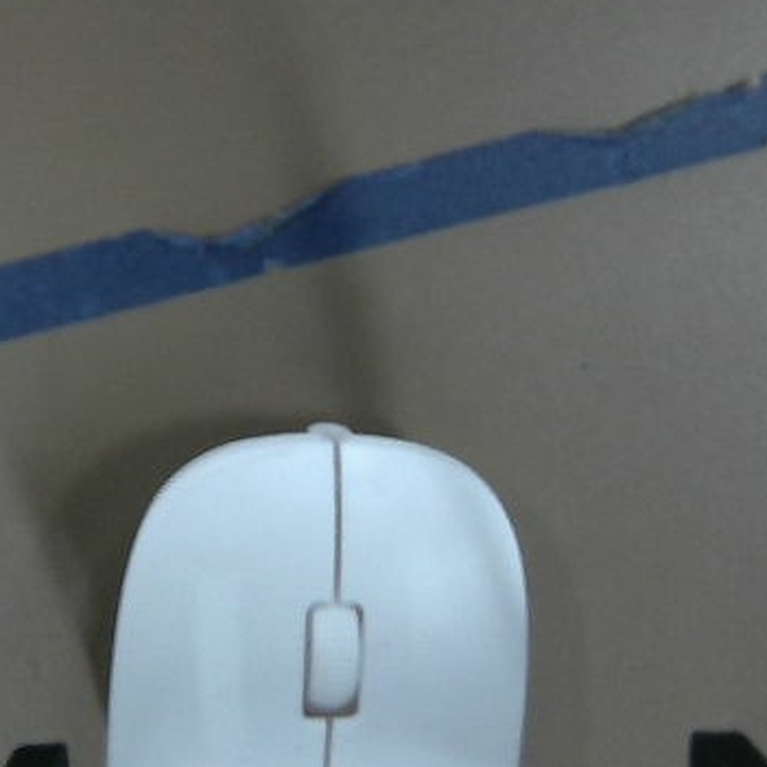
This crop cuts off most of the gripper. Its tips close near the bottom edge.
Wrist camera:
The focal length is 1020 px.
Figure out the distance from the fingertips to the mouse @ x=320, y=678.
28 mm
